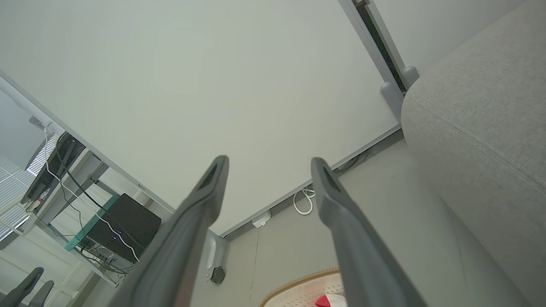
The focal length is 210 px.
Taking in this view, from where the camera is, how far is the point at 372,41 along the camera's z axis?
603 millimetres

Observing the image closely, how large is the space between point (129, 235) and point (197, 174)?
4.984ft

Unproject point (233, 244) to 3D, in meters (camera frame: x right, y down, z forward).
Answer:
(-0.182, 0.458, 1.019)

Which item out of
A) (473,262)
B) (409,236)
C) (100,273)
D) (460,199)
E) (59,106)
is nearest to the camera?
(460,199)

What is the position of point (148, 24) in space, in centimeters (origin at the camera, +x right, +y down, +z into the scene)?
(-35.2, -36.6, 58.3)

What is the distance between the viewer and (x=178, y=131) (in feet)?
2.453

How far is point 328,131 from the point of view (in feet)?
2.434

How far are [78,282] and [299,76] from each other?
10.159 feet

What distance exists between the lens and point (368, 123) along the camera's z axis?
2.385ft

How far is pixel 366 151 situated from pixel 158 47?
83.2 cm

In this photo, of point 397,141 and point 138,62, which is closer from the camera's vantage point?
point 138,62

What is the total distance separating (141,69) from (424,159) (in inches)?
31.10

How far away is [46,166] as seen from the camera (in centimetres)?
102.5

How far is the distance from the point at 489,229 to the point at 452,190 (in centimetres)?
7.6

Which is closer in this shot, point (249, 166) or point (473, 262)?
point (473, 262)

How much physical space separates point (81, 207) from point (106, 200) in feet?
1.047

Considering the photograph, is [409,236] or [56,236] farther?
[56,236]

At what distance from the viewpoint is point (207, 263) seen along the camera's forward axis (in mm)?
913

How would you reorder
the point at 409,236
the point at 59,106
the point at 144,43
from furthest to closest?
the point at 59,106 > the point at 144,43 > the point at 409,236

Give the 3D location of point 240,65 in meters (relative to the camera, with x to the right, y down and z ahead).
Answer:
(-0.093, -0.266, 0.639)

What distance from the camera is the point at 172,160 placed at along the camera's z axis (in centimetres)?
81.0

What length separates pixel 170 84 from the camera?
2.189ft

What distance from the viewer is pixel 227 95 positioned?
68.5cm
